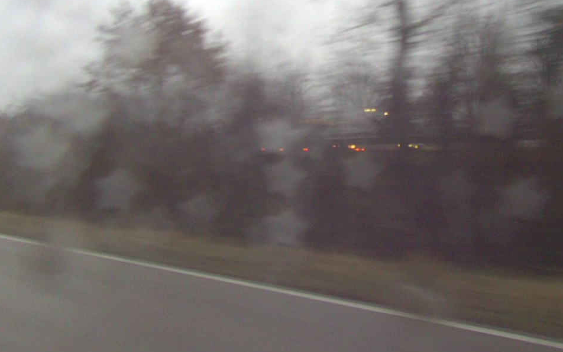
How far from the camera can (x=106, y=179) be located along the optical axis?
1909 centimetres

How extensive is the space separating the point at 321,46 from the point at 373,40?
6.32 ft

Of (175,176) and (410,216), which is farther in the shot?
(175,176)

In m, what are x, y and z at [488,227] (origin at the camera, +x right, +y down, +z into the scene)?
(3.43, 0.83, 9.61)

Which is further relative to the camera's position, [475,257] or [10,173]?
[10,173]

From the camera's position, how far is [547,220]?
892 centimetres

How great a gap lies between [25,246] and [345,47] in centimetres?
989

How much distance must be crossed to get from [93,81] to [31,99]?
52.1 ft

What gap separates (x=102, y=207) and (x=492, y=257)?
1298cm

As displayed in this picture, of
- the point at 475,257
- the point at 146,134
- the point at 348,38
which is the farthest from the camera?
the point at 348,38

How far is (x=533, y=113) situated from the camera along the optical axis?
9521mm

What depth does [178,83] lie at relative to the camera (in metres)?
17.5

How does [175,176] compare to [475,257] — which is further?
[175,176]

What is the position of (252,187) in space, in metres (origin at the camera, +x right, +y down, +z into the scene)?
(-0.75, 0.30, 15.99)

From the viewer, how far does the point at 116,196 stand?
18499mm

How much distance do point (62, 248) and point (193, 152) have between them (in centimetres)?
626

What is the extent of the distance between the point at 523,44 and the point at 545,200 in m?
2.84

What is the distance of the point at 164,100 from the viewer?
19.4 metres

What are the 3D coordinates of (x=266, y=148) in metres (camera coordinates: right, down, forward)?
(-0.42, -0.76, 16.98)

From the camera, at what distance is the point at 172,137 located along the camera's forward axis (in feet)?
59.5

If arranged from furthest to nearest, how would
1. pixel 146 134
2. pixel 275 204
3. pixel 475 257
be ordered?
1. pixel 146 134
2. pixel 275 204
3. pixel 475 257

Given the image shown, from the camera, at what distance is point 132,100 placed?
19.5 m

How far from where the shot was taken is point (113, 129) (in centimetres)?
2082
